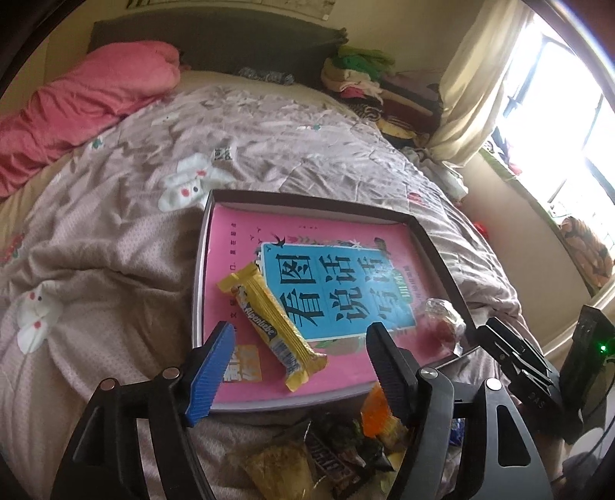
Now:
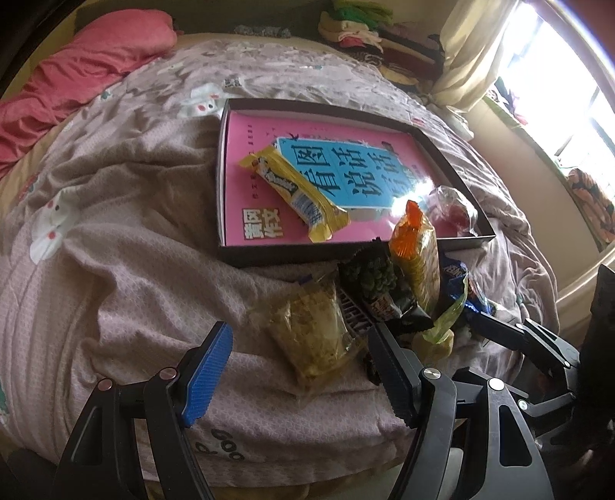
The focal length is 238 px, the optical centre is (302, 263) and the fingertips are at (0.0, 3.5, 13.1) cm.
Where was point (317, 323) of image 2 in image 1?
[286, 477]
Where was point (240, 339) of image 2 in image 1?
[220, 476]
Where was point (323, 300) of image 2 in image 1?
[293, 455]
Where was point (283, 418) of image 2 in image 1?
out of view
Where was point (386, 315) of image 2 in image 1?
[351, 462]
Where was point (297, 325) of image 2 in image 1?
[269, 475]
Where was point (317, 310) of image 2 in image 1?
[287, 465]
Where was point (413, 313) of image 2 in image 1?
[376, 462]
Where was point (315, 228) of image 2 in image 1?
[292, 375]
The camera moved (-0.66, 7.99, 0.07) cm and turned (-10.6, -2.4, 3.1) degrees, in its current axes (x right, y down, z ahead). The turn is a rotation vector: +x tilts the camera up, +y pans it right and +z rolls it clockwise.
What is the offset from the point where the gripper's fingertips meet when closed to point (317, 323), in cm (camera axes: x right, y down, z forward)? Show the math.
Same point in image 1: (286, 477)
Lens distortion: too large to triangulate
Depth by eye ≈ 12.8 cm
Right of the camera = (x − centre x) × depth / focal length = (317 − 302) × 12.8 / 238 = 0.8 cm
Down from the camera = (y − centre y) × depth / focal length = (323 − 263) × 12.8 / 238 = 3.2 cm
From the fingertips = (right, down, depth) − fingertips = (0.8, 3.2, 12.8) − (0.0, 3.5, 13.1) = (0.8, -0.3, -0.3) cm
Between the fingers? yes
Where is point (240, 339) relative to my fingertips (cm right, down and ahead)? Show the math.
Same point in image 1: (220, 476)
Lens distortion: too large to triangulate
Depth by eye ≈ 13.3 cm
Right of the camera ≈ -3.7 cm
Down from the camera ≈ 4.5 cm
From the fingertips = (right, down, depth) − fingertips = (-3.7, 4.5, 13.3) − (0.0, 3.5, 13.1) = (-3.7, 1.0, 0.2) cm
Between the fingers? maybe
